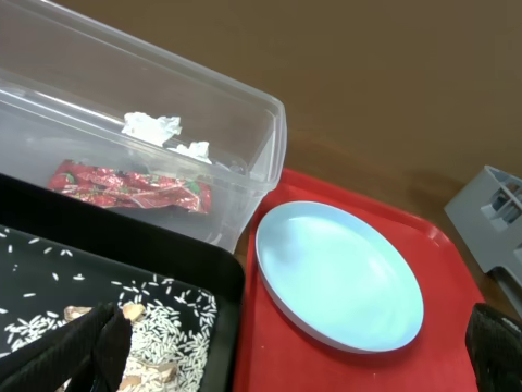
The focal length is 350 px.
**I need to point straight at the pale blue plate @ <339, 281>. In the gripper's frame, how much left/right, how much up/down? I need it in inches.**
1.7 in right, 6.5 in down

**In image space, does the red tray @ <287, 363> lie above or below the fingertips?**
Below

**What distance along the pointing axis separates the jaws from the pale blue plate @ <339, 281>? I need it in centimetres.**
About 21.6 cm

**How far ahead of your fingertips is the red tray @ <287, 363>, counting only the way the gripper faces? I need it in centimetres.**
About 11.4 cm

